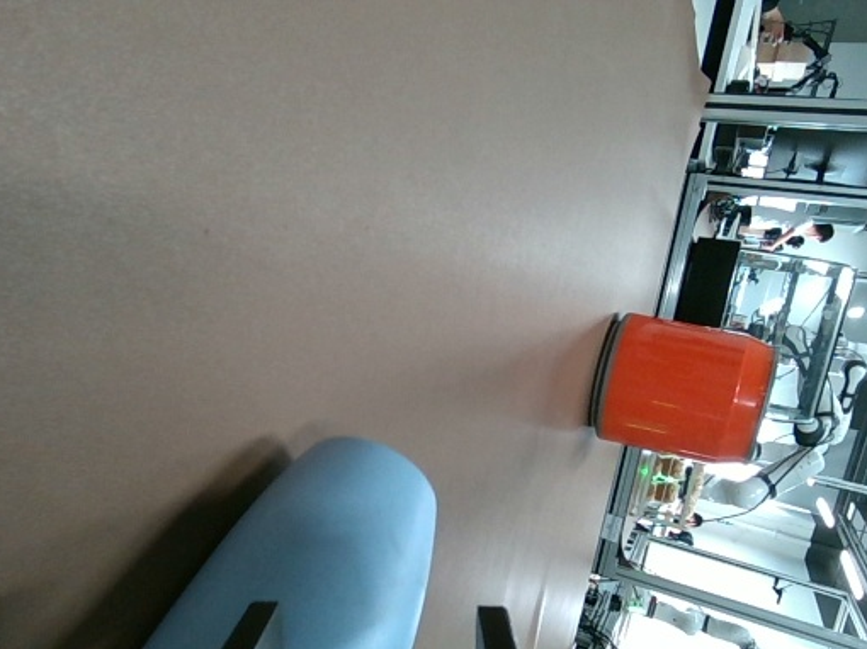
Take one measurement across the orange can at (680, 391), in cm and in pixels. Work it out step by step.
Real size ≈ 16.8 cm
Endpoints: (667, 450), (696, 326)
Apparent size = √((696 − 667)² + (450 − 326)²) = 127 px
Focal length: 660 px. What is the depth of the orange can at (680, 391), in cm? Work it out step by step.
Distance = focal length × real size ÷ apparent size = 660 × 16.8 ÷ 127 = 87.3 cm
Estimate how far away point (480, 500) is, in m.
0.512
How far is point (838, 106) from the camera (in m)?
1.141
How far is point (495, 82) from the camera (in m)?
0.352
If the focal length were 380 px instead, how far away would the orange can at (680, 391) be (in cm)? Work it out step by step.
Distance = focal length × real size ÷ apparent size = 380 × 16.8 ÷ 127 = 50.3 cm
